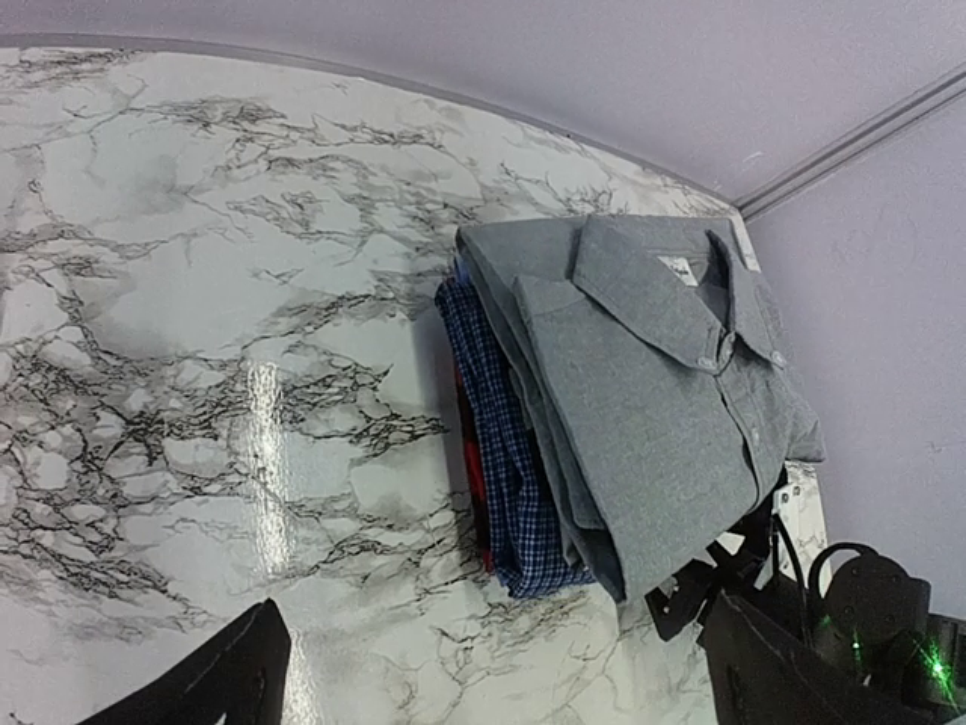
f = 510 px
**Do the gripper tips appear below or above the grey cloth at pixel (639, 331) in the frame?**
below

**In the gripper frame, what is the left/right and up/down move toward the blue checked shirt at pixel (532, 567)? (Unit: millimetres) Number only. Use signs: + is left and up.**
[-21, -123]

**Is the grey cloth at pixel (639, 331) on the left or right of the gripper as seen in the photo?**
right

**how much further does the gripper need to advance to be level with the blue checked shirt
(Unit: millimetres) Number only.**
137

